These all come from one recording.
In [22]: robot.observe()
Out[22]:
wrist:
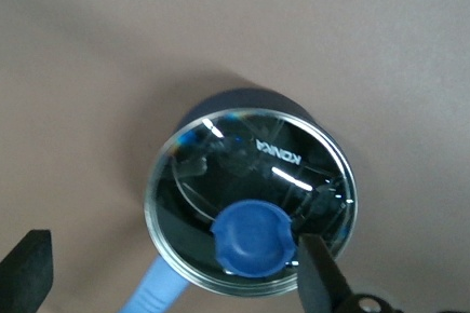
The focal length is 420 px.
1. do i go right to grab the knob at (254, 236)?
Yes
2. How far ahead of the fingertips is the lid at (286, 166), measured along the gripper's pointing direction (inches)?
Approximately 7.9 inches
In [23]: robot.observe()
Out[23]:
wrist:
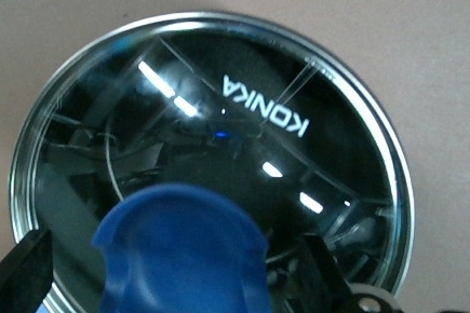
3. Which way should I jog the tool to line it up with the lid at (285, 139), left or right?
Right
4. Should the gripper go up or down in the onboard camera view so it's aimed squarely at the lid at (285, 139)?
Up
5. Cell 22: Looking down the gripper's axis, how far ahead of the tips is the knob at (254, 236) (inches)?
Approximately 5.2 inches
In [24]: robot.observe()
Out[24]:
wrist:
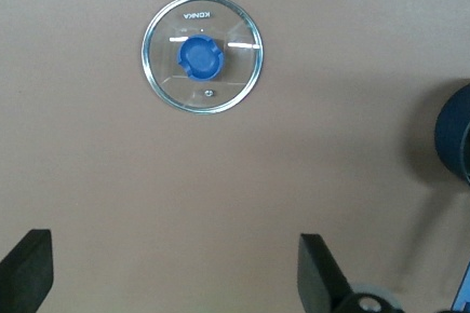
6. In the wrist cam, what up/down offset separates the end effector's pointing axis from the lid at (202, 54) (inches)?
Up 3.4 inches
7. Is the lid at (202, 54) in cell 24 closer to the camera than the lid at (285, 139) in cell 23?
No
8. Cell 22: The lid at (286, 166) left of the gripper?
No
